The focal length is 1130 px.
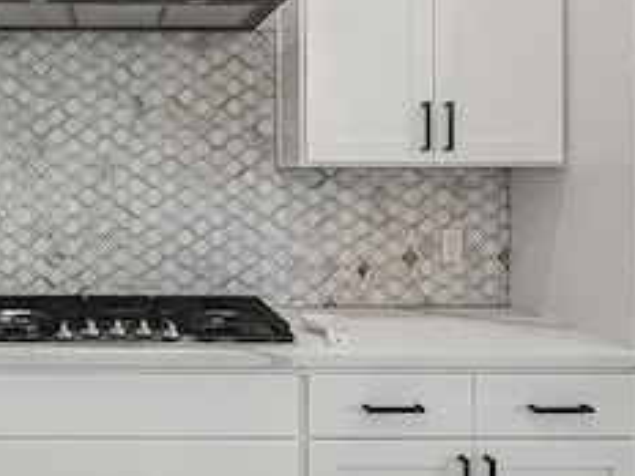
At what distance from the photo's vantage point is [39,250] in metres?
3.25

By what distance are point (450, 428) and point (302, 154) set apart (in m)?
0.79

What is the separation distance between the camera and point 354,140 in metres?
3.03

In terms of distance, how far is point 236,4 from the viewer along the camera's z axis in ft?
9.26

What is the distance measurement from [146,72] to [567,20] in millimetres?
1159

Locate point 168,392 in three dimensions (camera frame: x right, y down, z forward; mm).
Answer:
(-349, 361, 2633)

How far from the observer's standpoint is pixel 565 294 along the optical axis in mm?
3155

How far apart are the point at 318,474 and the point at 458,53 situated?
1.15m

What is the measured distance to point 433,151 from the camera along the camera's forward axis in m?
3.06

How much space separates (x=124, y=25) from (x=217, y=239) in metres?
0.68

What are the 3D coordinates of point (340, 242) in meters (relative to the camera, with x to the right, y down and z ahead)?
(0.06, 0.01, 3.42)

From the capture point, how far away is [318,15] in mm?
2991

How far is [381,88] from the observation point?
3.03 meters

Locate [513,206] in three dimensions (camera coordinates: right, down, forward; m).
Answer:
(0.56, -0.10, 3.49)

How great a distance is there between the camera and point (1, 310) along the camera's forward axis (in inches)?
116

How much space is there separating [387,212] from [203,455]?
42.8 inches

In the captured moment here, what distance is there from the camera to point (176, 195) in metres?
3.31

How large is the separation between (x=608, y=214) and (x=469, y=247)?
2.12 ft
